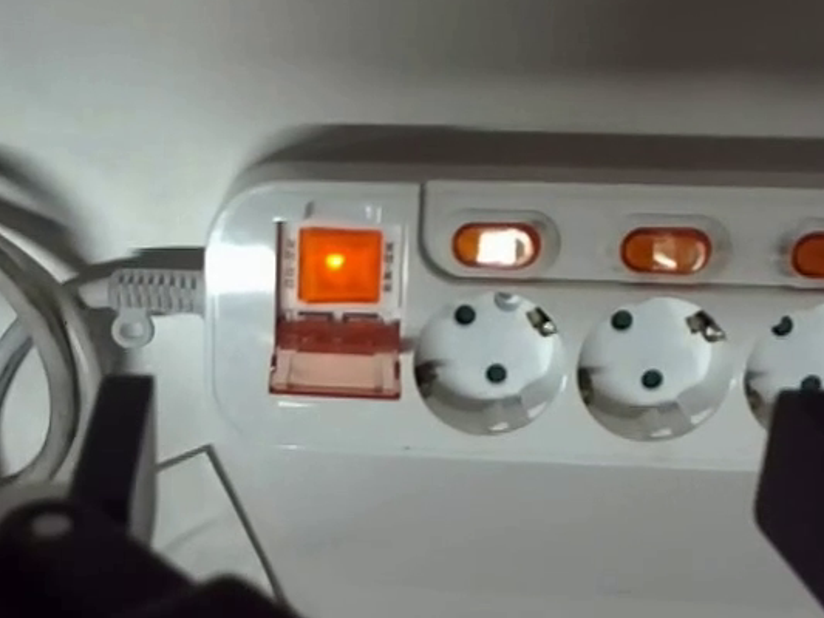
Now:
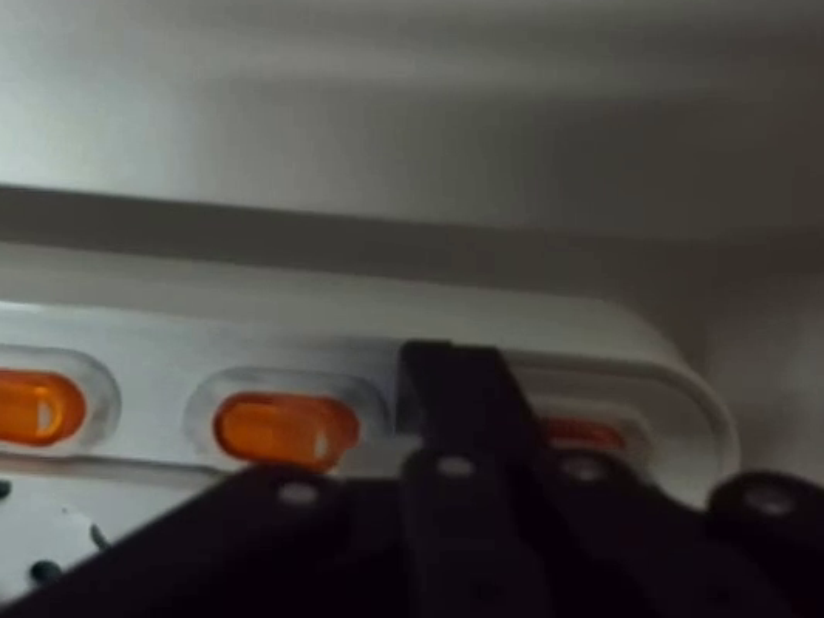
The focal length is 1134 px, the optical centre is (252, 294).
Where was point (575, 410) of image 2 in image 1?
out of view
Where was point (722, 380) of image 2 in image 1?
out of view
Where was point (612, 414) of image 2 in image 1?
out of view
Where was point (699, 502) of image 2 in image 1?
on the gripper
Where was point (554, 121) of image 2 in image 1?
out of view
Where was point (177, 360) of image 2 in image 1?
out of view
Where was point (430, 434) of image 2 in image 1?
on the gripper
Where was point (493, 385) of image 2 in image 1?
on the gripper
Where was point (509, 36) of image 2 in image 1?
out of view
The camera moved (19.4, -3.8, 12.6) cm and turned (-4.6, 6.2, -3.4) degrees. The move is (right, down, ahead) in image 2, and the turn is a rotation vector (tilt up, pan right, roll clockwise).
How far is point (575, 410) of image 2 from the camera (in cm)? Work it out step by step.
Match in image 1: out of view, so can't triangulate
Depth by eye ≈ 17.3 cm
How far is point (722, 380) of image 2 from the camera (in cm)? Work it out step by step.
Match in image 1: out of view, so can't triangulate
Depth by eye ≈ 21.1 cm
